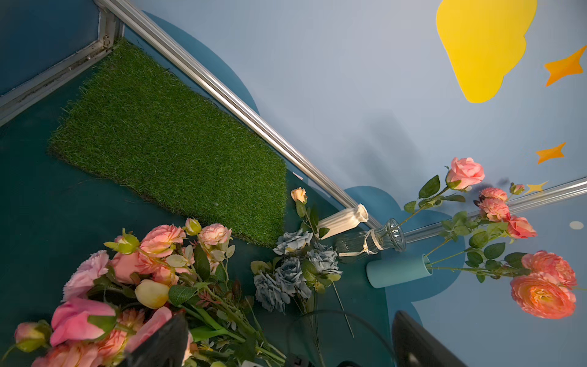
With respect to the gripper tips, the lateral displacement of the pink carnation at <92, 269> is 21 cm to the left.
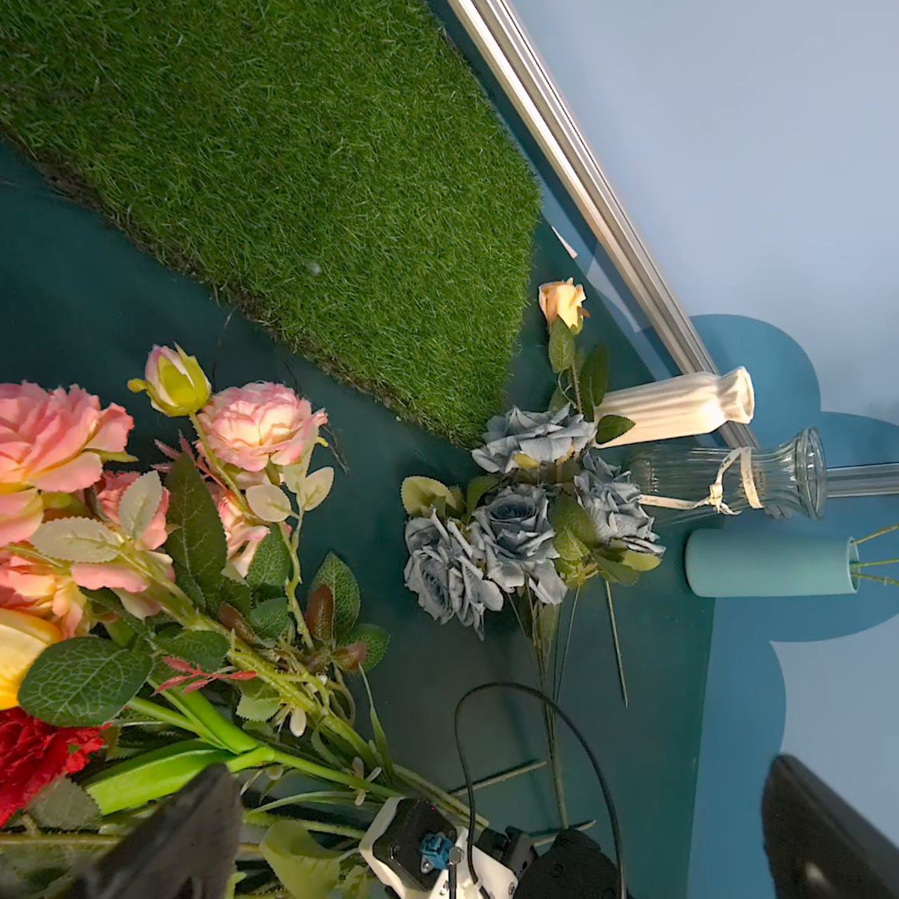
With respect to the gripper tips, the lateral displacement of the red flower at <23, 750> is 18 cm to the left.
